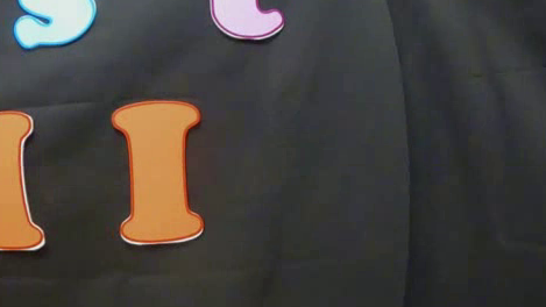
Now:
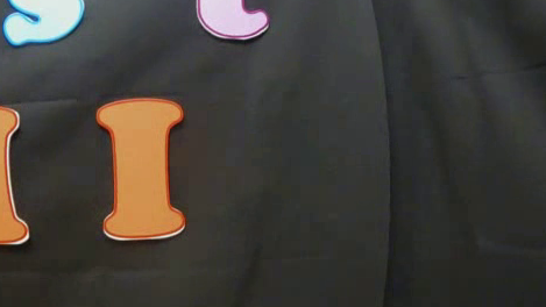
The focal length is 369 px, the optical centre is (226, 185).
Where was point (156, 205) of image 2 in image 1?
[174, 208]
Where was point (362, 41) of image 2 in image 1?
[378, 40]
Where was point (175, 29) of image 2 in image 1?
[189, 30]
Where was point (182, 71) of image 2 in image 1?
[197, 72]
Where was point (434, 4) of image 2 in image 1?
[449, 1]
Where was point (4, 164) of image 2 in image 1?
[17, 169]
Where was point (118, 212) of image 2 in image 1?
[135, 216]
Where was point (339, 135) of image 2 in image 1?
[357, 135]
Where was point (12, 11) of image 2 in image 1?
[22, 13]
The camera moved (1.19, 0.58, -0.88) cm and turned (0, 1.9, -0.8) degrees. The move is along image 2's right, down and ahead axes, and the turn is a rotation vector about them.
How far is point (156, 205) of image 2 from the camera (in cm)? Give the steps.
Match in image 1: (174, 208)
Lens distortion: small
Without the rotation = (174, 208) rotated by (0, -1.9, 0.8) degrees = (161, 207)
Shift in x = 161 - 156 = 5 px, too small to triangulate
Depth by eye: about 70.0 cm
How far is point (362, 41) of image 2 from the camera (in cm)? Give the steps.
Match in image 1: (378, 40)
Lens distortion: too large to triangulate
Depth by eye: about 76.8 cm
